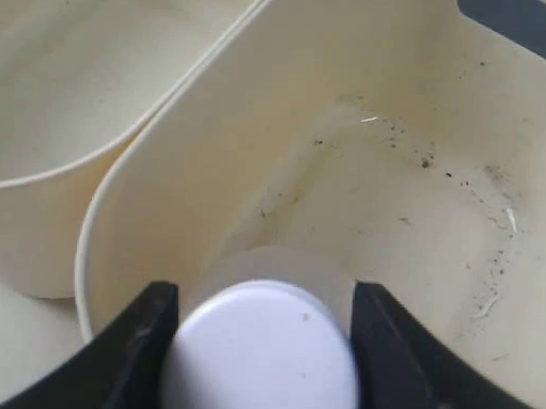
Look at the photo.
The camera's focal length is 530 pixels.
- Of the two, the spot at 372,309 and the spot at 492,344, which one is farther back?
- The spot at 492,344
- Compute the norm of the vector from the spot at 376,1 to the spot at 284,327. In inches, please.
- About 8 inches
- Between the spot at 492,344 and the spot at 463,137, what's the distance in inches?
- About 5 inches
